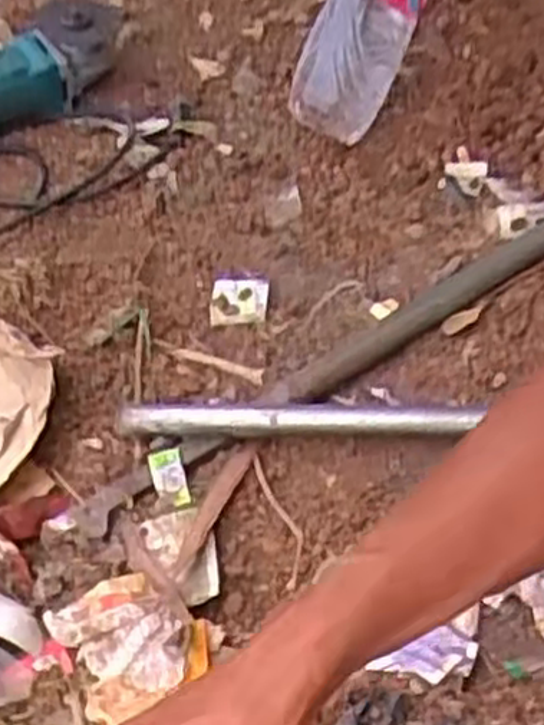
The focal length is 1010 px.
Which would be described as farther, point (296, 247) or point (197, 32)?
point (197, 32)

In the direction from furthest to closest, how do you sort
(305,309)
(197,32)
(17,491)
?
(197,32) > (305,309) > (17,491)

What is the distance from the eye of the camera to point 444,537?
1.335ft

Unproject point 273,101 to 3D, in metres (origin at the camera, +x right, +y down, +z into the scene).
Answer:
(0.003, -0.256, 1.100)

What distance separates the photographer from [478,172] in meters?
0.984

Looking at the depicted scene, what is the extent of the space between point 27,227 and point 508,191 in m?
0.450

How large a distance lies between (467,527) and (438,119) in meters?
0.716

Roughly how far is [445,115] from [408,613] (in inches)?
29.18

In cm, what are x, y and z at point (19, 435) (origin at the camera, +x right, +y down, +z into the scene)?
(-19.4, 5.9, 78.6)

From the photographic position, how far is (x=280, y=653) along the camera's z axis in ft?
1.280

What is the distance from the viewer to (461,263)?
89.5 cm

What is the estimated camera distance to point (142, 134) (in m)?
1.071

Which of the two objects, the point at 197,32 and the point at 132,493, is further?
the point at 197,32

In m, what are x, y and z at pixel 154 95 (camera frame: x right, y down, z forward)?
(-0.121, -0.268, 1.129)

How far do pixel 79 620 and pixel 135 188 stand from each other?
0.495m

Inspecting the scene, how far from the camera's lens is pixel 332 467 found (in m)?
0.739

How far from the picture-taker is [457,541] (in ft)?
1.335

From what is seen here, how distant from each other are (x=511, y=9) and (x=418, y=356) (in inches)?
18.34

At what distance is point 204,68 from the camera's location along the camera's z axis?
115.5 cm

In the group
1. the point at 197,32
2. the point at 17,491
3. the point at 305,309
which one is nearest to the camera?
the point at 17,491

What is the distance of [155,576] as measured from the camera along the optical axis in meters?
0.715

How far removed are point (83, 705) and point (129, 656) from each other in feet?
0.155
